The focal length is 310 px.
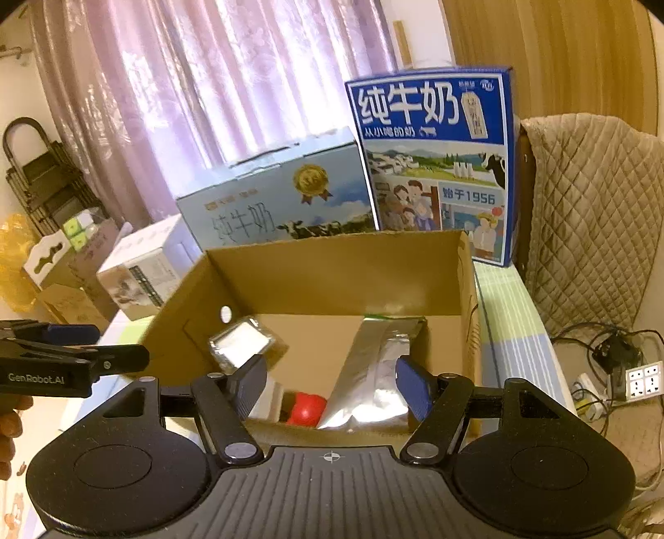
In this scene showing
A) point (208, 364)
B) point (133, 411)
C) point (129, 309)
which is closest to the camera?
point (133, 411)

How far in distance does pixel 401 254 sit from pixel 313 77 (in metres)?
1.09

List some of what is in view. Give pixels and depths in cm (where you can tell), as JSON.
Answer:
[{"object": "silver foil pouch", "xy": [378, 365], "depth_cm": 28.1}, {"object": "quilted chair", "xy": [589, 216], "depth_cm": 39.7}, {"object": "power strip", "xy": [641, 379]}, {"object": "open cardboard box", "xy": [332, 270], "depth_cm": 36.8}, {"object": "clear-wrapped white square pack", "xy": [243, 342]}]

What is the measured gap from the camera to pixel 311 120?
1.18 metres

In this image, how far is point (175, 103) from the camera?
1.10 metres

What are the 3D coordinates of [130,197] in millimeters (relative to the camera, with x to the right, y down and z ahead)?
(-1124, -500, 1422)

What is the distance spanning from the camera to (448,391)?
8.3cm

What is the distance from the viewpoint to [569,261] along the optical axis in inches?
17.59

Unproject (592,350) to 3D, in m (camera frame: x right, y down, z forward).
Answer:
(0.635, 0.155, 0.547)

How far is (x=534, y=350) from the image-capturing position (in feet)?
0.98

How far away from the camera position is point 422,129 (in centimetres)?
34.7

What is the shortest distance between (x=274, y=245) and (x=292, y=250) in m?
0.02

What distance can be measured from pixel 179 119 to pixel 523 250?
1.43 m

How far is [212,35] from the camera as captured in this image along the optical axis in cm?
89.6

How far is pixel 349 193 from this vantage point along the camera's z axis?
1.340ft

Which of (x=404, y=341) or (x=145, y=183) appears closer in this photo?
(x=404, y=341)

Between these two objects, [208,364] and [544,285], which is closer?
[208,364]

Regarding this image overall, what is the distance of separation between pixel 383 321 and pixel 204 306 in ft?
0.77
